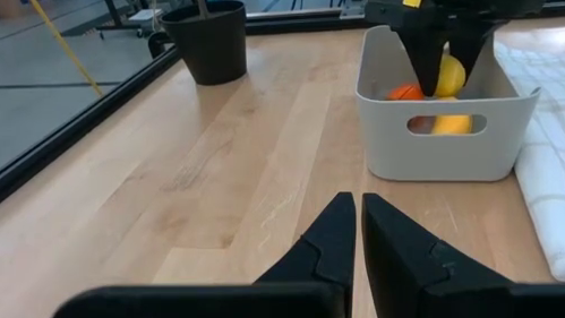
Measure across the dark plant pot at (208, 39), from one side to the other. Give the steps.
Real size ≈ 9.2 cm
Opposite edges: (179, 49), (244, 37)
Size in pixels = √((244 − 179)² + (49 − 37)²) = 66 px
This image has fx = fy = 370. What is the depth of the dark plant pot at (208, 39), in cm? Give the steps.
Distance = focal length × real size / size in pixels = 370 × 9.2 / 66 = 51.6 cm
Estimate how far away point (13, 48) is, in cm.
420.5
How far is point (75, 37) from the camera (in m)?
4.198
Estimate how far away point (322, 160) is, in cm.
36.2
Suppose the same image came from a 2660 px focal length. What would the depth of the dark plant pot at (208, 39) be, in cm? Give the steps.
Distance = focal length × real size / size in pixels = 2660 × 9.2 / 66 = 370.8 cm
